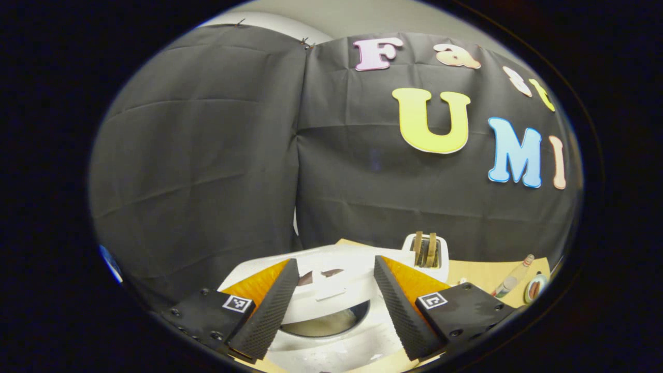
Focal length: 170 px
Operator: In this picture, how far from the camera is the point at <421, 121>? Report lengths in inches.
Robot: 21.6 inches.
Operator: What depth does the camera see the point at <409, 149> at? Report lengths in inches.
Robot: 23.8 inches.
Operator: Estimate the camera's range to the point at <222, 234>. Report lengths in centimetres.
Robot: 66.3 centimetres.
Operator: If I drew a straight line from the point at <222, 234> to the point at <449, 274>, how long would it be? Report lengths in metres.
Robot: 1.013 metres.
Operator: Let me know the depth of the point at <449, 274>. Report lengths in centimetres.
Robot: 40.5 centimetres.
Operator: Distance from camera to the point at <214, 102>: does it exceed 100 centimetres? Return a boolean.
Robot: False
